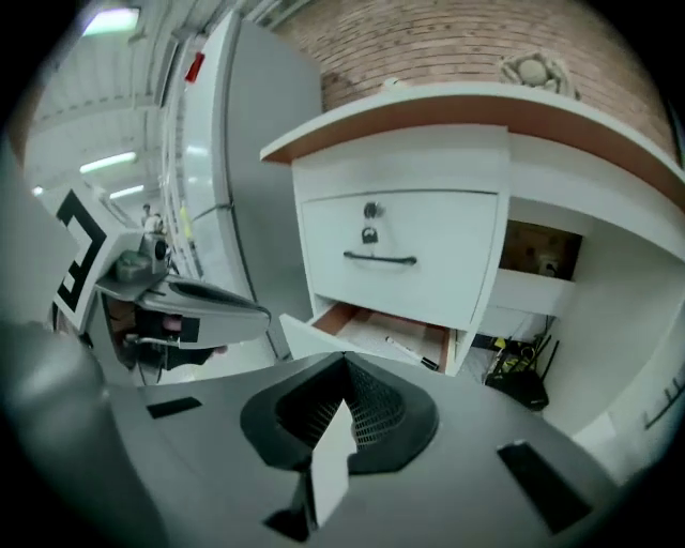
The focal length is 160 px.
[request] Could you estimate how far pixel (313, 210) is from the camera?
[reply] 27.3 centimetres
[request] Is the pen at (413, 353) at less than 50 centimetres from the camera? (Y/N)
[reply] Y
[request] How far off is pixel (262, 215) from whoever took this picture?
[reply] 50.4 centimetres
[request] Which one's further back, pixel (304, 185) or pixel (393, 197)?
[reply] pixel (304, 185)
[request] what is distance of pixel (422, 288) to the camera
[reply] 21.7 centimetres
